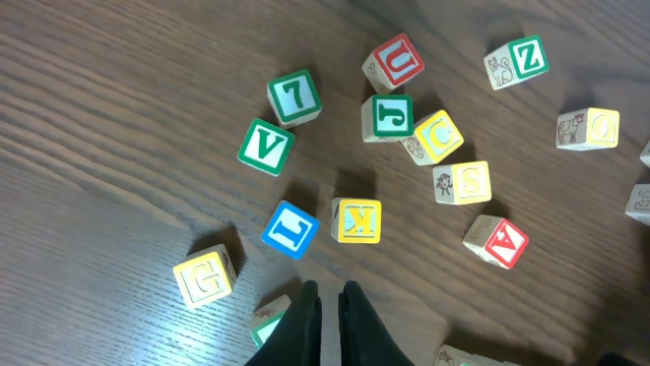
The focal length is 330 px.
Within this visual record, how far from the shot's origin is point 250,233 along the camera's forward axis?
24.7 centimetres

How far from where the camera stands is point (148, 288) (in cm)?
23.5

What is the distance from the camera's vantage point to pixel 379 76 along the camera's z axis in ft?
0.799

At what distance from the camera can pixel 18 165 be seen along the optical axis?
22.2 cm

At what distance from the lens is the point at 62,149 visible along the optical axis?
22.7 centimetres

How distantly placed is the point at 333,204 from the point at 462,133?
0.414ft

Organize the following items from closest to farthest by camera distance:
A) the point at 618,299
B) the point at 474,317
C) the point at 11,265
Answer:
the point at 11,265 < the point at 474,317 < the point at 618,299

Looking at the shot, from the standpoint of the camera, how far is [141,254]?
235 millimetres

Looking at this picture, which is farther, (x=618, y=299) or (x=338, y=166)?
(x=618, y=299)

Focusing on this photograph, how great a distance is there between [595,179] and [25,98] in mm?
458

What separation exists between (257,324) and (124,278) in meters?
0.101

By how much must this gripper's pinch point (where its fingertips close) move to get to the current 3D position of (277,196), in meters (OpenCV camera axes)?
(-0.037, -0.024, 0.155)

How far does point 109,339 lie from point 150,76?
0.620 feet

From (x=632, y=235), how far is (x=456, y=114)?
0.206m

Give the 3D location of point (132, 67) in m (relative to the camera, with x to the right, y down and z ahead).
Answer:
(-0.140, -0.083, 0.234)

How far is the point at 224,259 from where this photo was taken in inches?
8.92

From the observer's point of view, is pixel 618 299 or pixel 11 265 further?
pixel 618 299

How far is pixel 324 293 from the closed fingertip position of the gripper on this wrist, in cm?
16.9

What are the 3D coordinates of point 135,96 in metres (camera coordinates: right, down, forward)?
(-0.137, -0.062, 0.234)

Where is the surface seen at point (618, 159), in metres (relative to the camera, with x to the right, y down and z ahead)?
(0.267, -0.022, 0.300)

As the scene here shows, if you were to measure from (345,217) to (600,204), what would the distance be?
0.805 ft

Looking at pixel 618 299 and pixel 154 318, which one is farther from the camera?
pixel 618 299

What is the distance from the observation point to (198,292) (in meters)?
0.212

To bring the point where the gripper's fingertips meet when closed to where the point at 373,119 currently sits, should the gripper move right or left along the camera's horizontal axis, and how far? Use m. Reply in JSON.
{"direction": "right", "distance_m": 0.033}

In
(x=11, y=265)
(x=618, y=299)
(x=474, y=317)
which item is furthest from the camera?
(x=618, y=299)

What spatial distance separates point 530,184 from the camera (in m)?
0.285

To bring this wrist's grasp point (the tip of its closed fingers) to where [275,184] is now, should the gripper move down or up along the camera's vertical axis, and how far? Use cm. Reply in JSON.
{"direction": "up", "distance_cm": 3.3}
